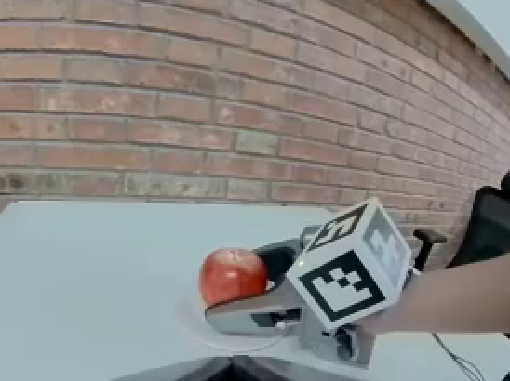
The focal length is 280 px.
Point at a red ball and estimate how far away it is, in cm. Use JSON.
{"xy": [231, 272], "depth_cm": 28.9}
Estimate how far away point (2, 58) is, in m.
0.39
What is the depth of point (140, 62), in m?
0.49
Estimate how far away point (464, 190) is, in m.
1.05
